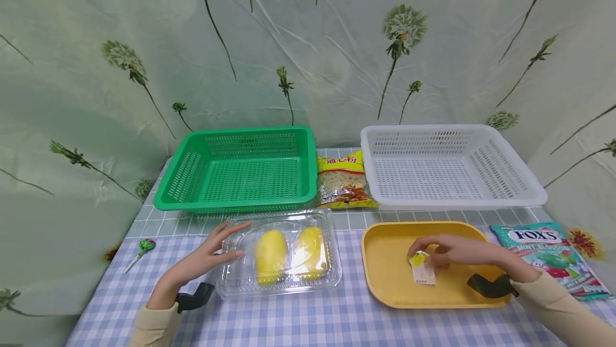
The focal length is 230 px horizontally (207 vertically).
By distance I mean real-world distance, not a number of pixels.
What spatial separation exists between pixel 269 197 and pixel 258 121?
25.9 centimetres

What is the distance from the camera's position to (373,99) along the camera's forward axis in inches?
23.48

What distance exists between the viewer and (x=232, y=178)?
63.5cm

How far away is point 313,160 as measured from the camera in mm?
536

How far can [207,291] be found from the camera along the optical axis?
391 mm

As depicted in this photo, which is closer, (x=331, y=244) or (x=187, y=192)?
(x=331, y=244)

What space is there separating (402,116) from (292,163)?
1.121ft

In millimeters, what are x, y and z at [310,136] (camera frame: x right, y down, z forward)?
(-3, -107, 587)

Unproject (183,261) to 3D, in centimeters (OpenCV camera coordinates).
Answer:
(-20.9, 15.8, 36.7)

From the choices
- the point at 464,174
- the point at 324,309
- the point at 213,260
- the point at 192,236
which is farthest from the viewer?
the point at 464,174

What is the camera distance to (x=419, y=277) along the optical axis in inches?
17.43

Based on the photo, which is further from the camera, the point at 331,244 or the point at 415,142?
the point at 415,142

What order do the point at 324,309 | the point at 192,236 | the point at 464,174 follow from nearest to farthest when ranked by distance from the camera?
1. the point at 324,309
2. the point at 192,236
3. the point at 464,174

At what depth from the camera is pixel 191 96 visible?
0.585 m

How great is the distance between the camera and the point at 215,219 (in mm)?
559

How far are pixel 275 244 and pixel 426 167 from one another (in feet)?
1.541

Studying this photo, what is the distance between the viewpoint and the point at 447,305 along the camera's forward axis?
41.6 cm

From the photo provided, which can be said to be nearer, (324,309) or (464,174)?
(324,309)

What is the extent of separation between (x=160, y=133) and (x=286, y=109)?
0.387 metres

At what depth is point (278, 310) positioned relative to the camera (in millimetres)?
427

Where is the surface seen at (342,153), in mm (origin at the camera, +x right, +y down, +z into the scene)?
(94, -68, 688)

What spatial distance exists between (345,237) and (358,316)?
6.51 inches

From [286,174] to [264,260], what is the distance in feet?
0.898
